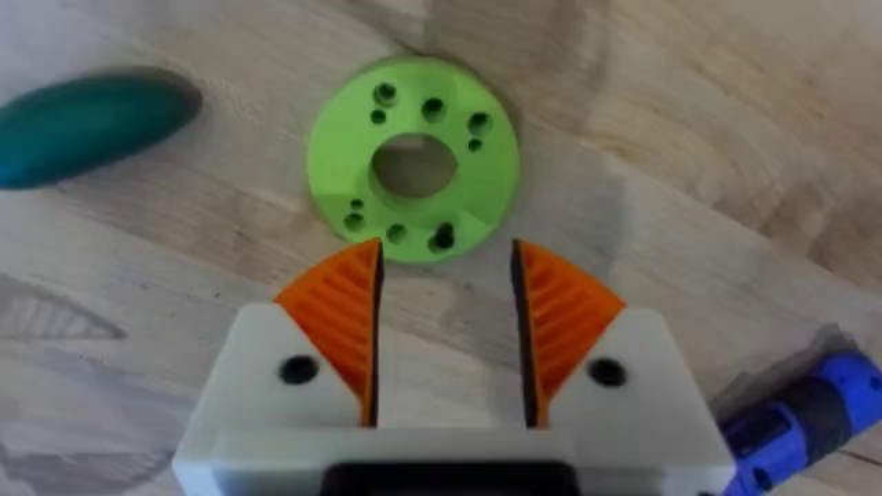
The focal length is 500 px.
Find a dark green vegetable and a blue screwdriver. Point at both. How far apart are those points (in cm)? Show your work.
Dark green vegetable: at (90, 124), depth ≈ 18.5 cm
Blue screwdriver: at (808, 412), depth ≈ 28.4 cm
Offset in the image plane ≈ 36.4 cm
Depth offset = 28.4 − 18.5 = 9.9 cm
Total distance = √(offset in the image plane² + depth offset²) = √(36.4² + 9.9²) = 37.7 cm
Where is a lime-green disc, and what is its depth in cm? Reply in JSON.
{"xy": [331, 152], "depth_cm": 20.4}
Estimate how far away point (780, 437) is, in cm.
29.0
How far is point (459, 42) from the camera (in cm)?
20.3
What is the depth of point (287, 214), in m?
0.239
